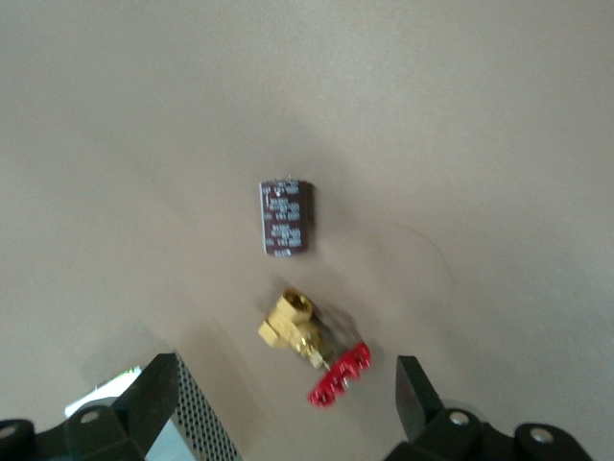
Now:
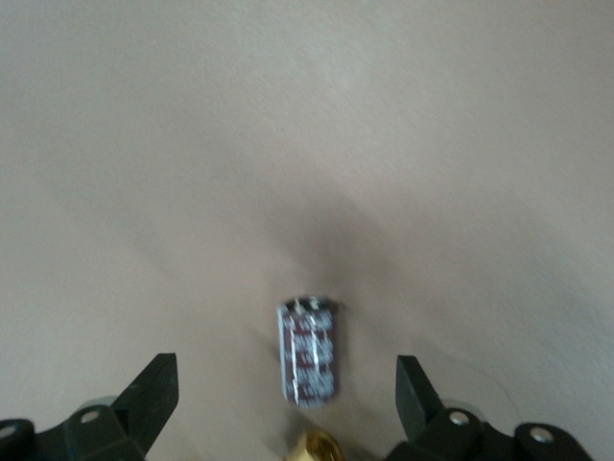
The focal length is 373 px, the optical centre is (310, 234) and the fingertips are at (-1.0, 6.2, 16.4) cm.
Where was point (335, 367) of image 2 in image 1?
[301, 224]
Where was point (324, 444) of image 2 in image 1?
[299, 299]
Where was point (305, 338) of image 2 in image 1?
[278, 200]
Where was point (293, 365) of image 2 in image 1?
[270, 224]
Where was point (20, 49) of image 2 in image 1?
out of view
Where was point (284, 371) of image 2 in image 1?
[263, 229]
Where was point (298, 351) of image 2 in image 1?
[273, 210]
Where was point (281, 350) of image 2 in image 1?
[262, 215]
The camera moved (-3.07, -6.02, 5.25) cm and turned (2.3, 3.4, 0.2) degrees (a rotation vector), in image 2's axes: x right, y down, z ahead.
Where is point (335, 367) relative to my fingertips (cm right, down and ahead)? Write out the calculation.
Match in image 1: (301, 224)
Lens distortion: small
Corrected for the turn = (301, 224) rotated by (-2.3, -3.4, -0.2) degrees = (279, 239)
Shift in y = 239 - 367 = -128 px
Pixels from centre = 239 - 234 = 5 px
Depth = (focal length * move down - pixels from centre * move ahead) / shift = (373 * (-6.02) - 5 * 5.25) / (-128) = (-2245.46 - 26.25) / (-128) = -2271.71 / (-128) = 17.7 cm
Right of the camera = (x - centre x) * depth / focal length = (335 - 310) * 17.7 / 373 = 1.2 cm
Down from the camera = (y - centre y) * depth / focal length = (367 - 234) * 17.7 / 373 = 6.3 cm
From the fingertips = (right, down, depth) - fingertips = (1.2, 6.3, 17.7) - (-1.0, 6.2, 16.4) = (2.2, 0.1, 1.3) cm
Between the fingers? maybe
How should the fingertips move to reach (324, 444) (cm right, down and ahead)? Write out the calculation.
Match in image 1: (299, 299)
Lens distortion: small
Corrected for the turn = (299, 299) rotated by (-2.3, -3.4, -0.2) degrees = (277, 315)
Shift in y = 315 - 444 = -129 px
Pixels from centre = 315 - 234 = 81 px
Depth = (focal length * move down - pixels from centre * move ahead) / shift = (373 * (-6.02) - 81 * 5.25) / (-129) = (-2245.46 - 425.25) / (-129) = -2670.71 / (-129) = 20.7 cm
Right of the camera = (x - centre x) * depth / focal length = (324 - 310) * 20.7 / 373 = 0.8 cm
Down from the camera = (y - centre y) * depth / focal length = (444 - 234) * 20.7 / 373 = 11.7 cm
From the fingertips = (right, down, depth) - fingertips = (0.8, 11.7, 20.7) - (-1.0, 6.2, 16.4) = (1.8, 5.5, 4.3) cm
Between the fingers? no
